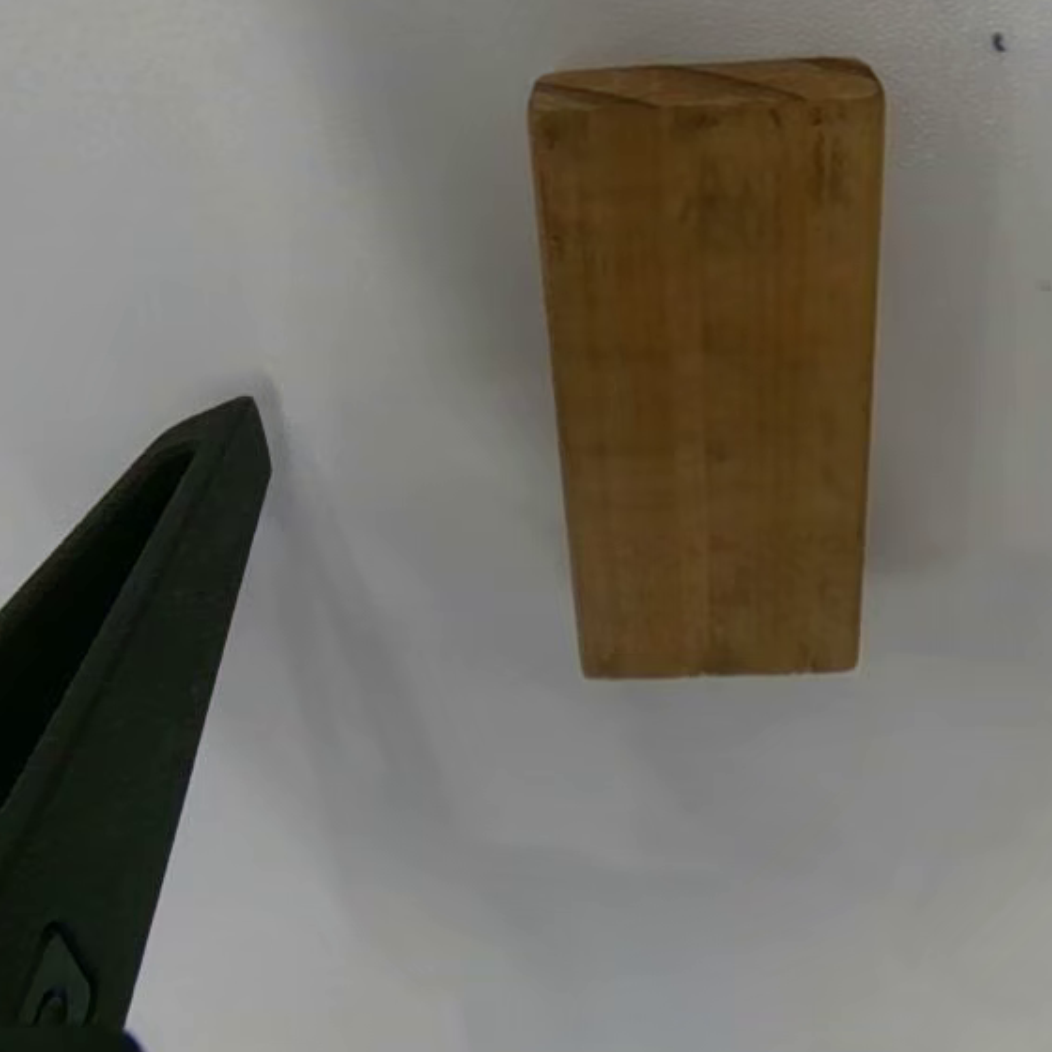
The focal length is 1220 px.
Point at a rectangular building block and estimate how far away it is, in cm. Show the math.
Location: (705, 367)
Edges: (553, 376), (874, 362)
Apparent size = sqrt((874 - 553)**2 + (376 - 362)**2) = 321 px
Physical size ~ 3.9 cm
Distance from the camera = focal length * physical size / apparent size = 1220 * 3.9 / 321 = 14.8 cm
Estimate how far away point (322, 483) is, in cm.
19.1
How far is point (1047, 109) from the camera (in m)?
0.163
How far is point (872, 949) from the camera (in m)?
0.243
